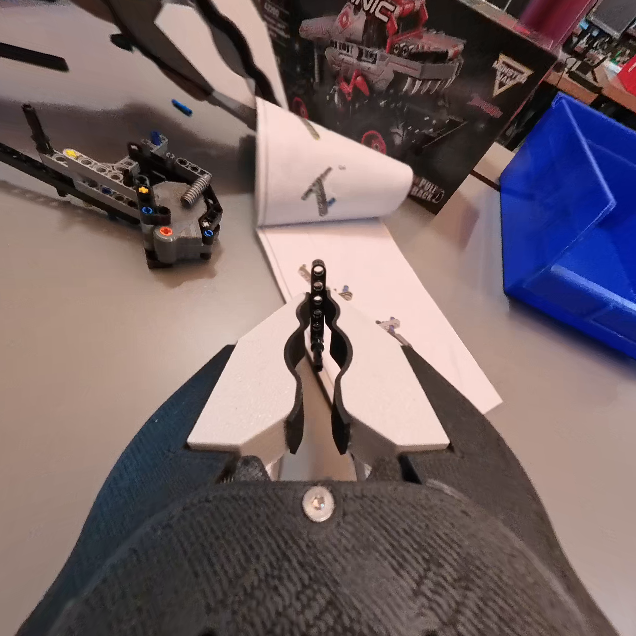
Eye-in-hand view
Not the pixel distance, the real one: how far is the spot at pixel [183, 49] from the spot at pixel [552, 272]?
Around 31.3 centimeters
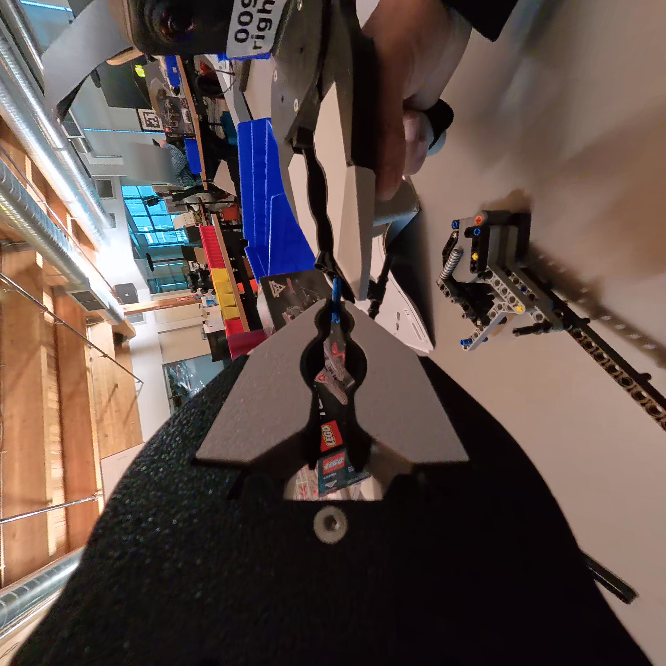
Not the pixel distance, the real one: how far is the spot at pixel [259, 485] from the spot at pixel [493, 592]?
Around 4.4 centimeters
